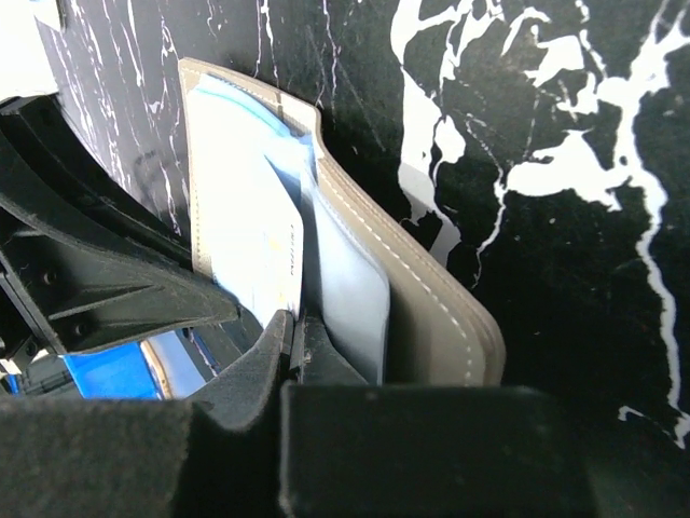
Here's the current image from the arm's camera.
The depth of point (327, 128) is 0.124 meters.
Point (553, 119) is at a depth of 0.074 meters.
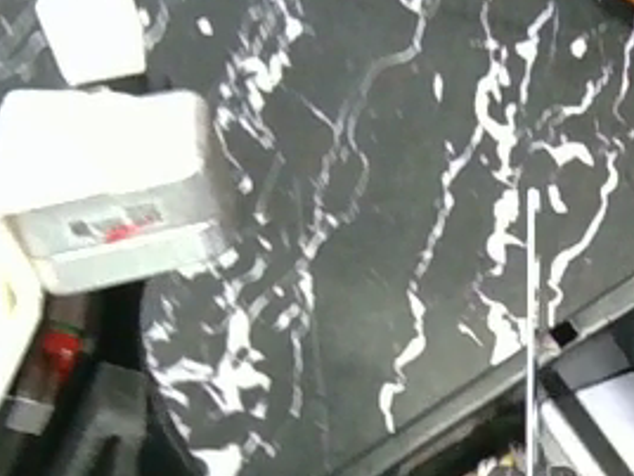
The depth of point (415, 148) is 0.419 meters.
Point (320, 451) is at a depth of 0.380 meters.
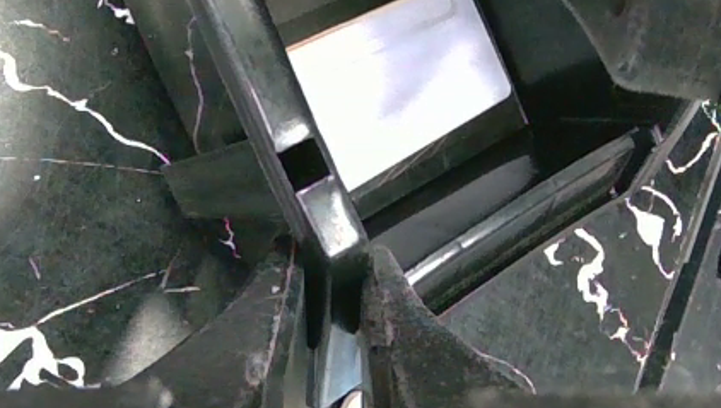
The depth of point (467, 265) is 0.168 meters.
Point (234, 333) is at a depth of 0.098 meters.
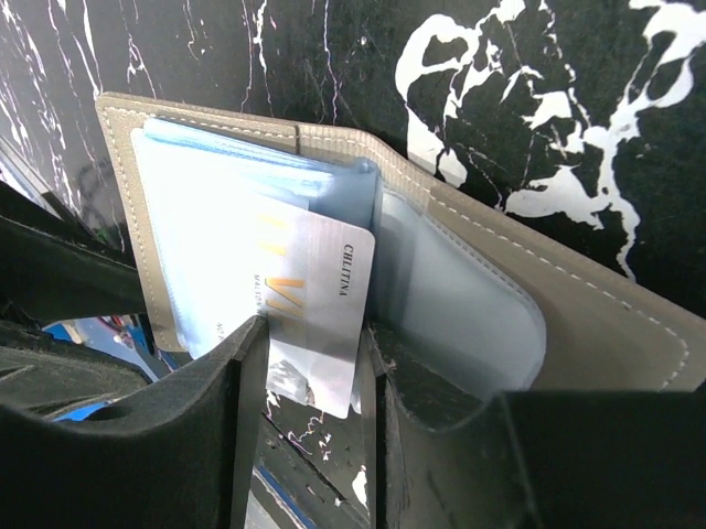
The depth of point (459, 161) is 0.105 meters.
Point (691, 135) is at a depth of 0.074 meters.
